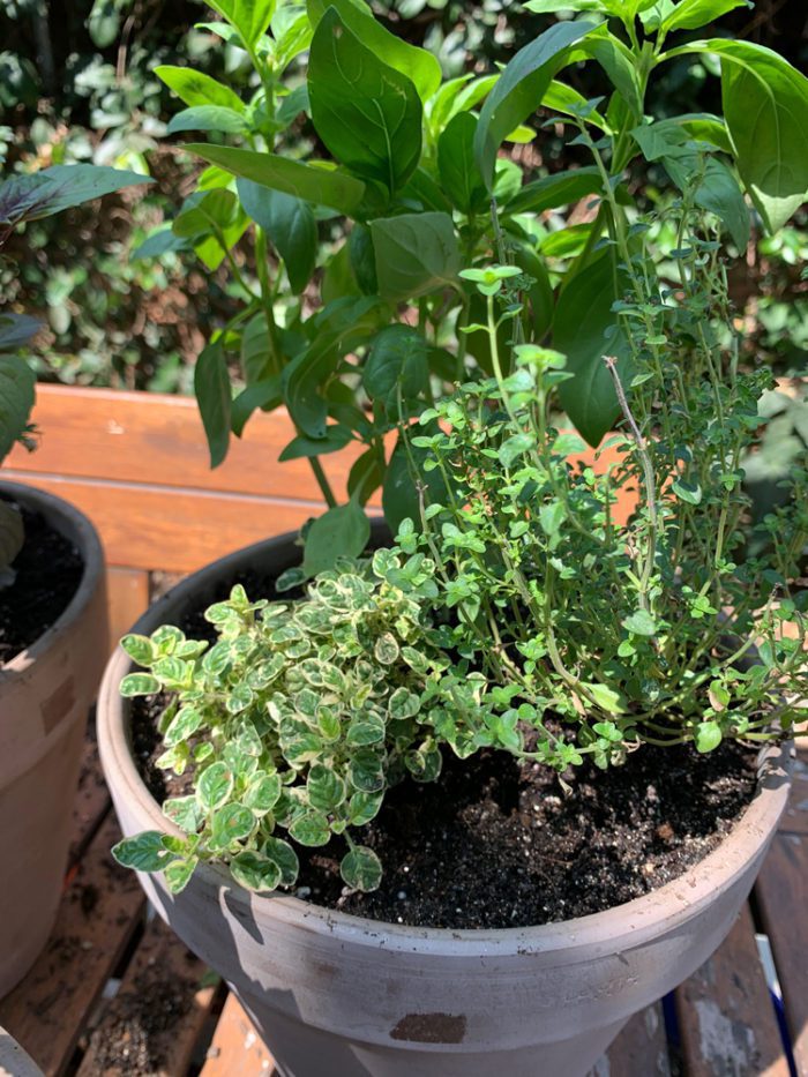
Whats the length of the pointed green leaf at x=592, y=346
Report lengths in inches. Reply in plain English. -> At its longest, the pointed green leaf at x=592, y=346 measures roughly 3.5 inches.
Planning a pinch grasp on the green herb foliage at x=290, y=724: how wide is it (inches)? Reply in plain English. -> The real width of the green herb foliage at x=290, y=724 is roughly 4.8 inches.
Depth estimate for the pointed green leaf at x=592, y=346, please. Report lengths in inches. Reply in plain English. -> The range from the camera to the pointed green leaf at x=592, y=346 is 24.3 inches.
